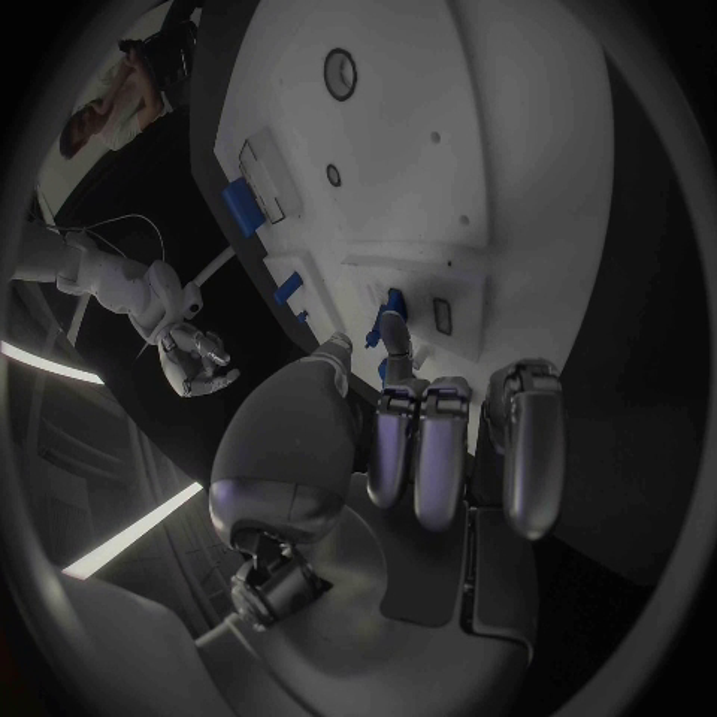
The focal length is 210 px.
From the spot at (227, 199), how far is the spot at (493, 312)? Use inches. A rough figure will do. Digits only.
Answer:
12
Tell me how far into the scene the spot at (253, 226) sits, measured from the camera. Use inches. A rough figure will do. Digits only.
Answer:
9
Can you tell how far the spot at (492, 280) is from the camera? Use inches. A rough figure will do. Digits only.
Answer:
4
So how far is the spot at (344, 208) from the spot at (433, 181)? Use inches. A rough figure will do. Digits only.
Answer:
3
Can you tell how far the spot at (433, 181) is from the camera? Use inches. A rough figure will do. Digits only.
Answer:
3
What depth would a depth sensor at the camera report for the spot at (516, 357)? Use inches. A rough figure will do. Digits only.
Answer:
4
